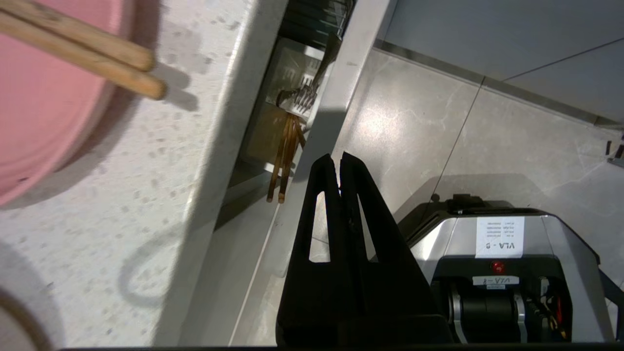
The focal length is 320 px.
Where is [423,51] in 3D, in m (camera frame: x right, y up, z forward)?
(0.275, 0.315, 0.767)

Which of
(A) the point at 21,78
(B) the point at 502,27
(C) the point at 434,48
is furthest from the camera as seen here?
(C) the point at 434,48

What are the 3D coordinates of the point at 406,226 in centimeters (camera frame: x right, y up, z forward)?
(29.7, -14.5, 98.2)

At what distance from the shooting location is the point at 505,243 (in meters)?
0.715

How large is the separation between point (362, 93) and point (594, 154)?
66.3cm

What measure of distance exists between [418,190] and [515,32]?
0.530m

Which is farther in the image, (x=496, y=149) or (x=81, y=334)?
(x=496, y=149)

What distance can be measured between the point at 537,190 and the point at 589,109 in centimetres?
25.8

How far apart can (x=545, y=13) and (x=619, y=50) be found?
0.497 feet

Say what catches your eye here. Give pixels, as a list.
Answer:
- chopsticks [83, 53]
- worktop [146, 204]
- pull-out dish rack [341, 87]

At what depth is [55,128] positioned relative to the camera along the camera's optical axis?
0.156 m

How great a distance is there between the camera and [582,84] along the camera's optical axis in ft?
2.065

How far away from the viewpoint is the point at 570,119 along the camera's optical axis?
852mm

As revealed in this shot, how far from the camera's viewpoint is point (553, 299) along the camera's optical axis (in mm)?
721

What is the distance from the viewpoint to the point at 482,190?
940 mm

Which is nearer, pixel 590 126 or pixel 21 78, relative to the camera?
pixel 21 78

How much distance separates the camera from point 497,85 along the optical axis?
87.0 cm

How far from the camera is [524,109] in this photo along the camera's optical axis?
2.850ft
